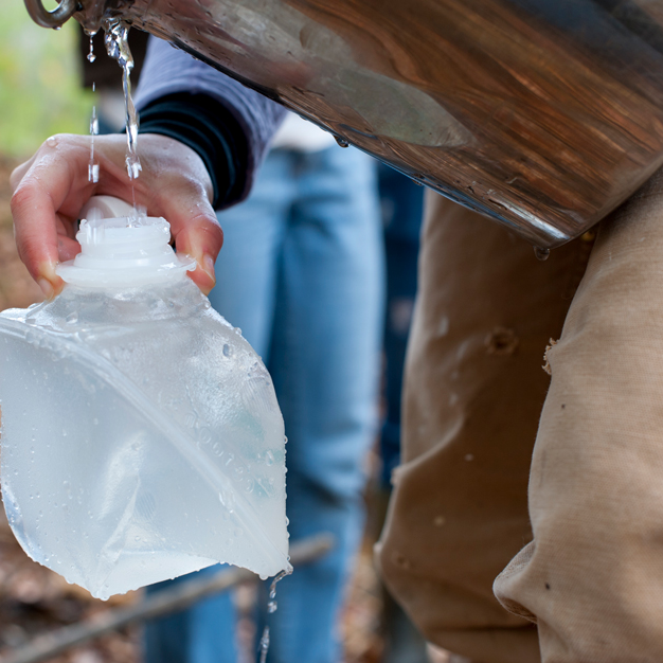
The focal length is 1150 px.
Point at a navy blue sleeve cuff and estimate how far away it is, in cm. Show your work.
Pixel: (203, 138)
Edge pixels: (162, 96), (245, 186)
Span in the image = sqrt((245 - 162)**2 + (186 - 96)**2) = 122 px
Physical span ~ 5.8 cm
Distance from the camera = focal length * physical span / span in the image = 1150 * 5.8 / 122 = 54.7 cm
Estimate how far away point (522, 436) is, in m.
0.489
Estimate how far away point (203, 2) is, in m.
0.378
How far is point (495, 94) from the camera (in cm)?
37.5
